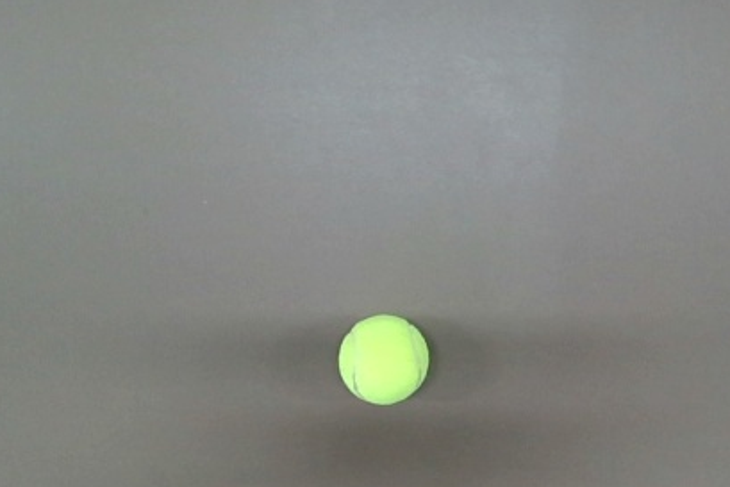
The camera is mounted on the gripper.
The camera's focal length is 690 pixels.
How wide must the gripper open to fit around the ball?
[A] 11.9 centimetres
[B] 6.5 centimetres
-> [B] 6.5 centimetres
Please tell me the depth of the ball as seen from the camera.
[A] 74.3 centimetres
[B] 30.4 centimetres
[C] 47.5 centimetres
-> [C] 47.5 centimetres
